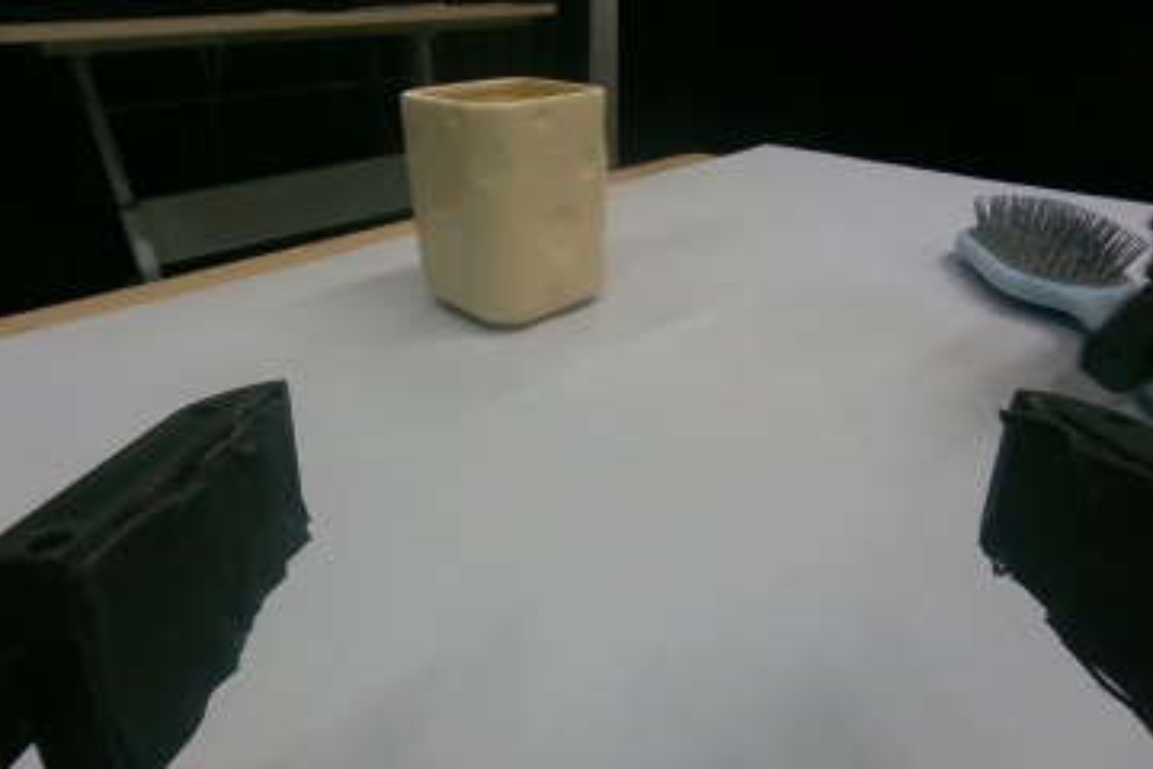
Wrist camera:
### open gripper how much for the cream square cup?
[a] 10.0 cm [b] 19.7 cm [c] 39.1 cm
a

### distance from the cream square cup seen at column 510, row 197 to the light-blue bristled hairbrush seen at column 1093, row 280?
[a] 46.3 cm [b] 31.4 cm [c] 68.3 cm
b

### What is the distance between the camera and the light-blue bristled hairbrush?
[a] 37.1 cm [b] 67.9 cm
a

